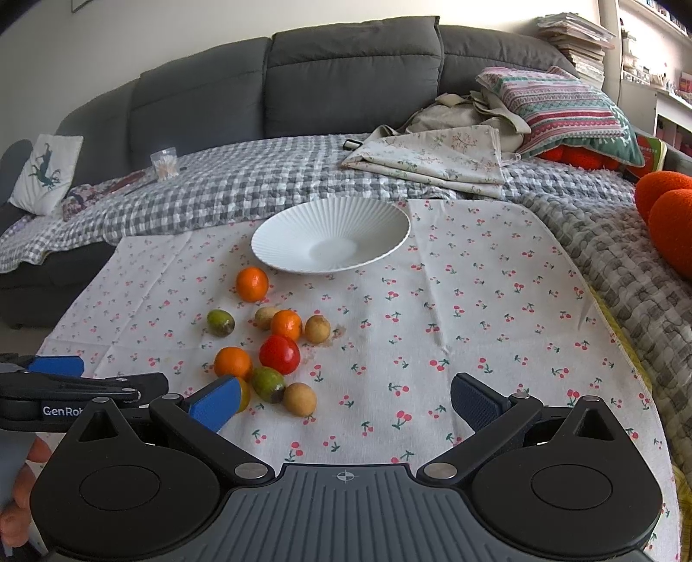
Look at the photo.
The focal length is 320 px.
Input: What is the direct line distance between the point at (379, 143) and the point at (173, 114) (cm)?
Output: roughly 81.2 centimeters
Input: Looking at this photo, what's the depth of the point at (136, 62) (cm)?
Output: roughly 92.8 centimeters
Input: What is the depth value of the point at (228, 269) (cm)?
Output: roughly 44.6 centimeters
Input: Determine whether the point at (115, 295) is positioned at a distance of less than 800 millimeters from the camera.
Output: yes
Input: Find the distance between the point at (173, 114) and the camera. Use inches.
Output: roughly 36.1 inches
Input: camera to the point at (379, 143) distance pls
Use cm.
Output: roughly 68.5 centimeters
